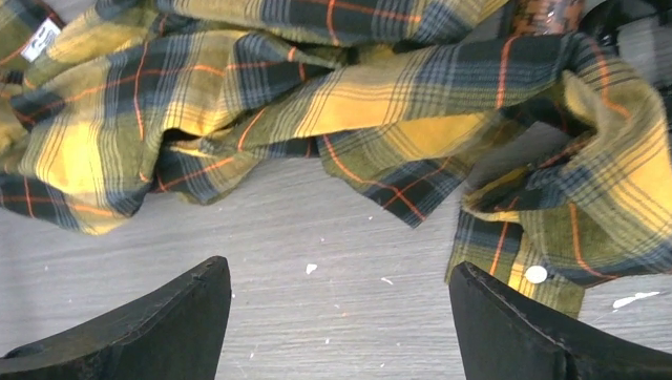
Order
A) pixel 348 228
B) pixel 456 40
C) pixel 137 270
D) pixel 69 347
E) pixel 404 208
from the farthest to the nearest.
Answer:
pixel 137 270, pixel 348 228, pixel 404 208, pixel 456 40, pixel 69 347

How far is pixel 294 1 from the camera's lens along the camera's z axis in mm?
230

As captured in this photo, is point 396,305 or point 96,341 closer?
point 96,341

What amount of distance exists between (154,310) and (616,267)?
0.197 metres

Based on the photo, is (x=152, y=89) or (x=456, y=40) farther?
(x=152, y=89)

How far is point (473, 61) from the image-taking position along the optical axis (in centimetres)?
19.3

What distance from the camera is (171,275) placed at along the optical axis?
16.93 inches

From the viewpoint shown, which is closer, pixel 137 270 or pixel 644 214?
pixel 644 214

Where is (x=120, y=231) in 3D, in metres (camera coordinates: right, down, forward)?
(-0.211, 0.041, 0.448)

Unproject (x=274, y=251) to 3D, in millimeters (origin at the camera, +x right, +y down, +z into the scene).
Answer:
(-52, 53, 386)

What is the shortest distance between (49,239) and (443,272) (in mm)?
414

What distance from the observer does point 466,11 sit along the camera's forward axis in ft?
0.676

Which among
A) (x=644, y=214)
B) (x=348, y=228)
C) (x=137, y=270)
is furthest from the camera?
(x=137, y=270)

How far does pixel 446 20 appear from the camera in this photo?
20.8cm

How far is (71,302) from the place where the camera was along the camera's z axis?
483 mm

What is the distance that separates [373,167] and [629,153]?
15.1 centimetres

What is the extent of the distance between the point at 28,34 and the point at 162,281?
264 millimetres

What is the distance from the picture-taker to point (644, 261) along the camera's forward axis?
0.627ft

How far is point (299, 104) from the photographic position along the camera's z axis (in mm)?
246

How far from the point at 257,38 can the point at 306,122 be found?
6.3 centimetres

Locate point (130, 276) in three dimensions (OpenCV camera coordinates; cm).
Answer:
(-20.2, 8.6, 44.8)

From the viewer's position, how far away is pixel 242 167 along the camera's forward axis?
338mm

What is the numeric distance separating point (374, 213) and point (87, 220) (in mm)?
222
